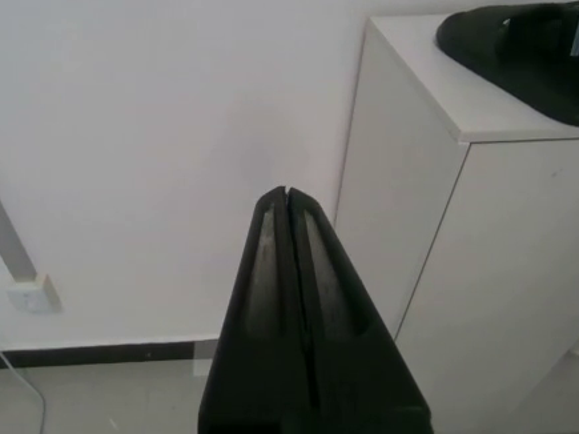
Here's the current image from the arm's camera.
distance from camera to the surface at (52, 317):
82.0 centimetres
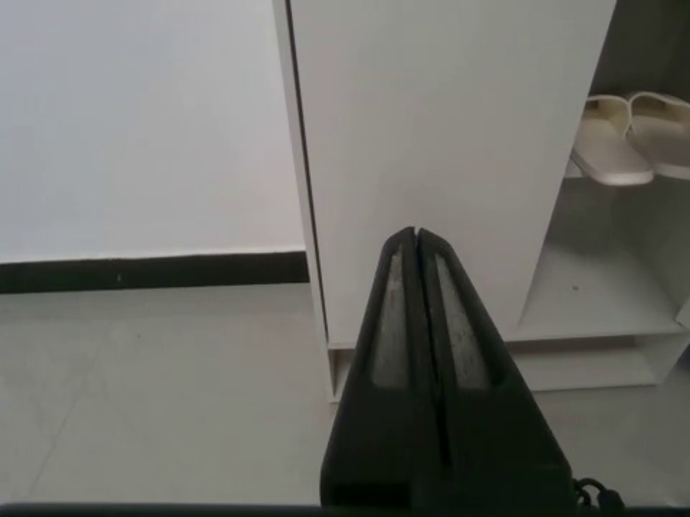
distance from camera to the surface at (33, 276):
84.7 centimetres
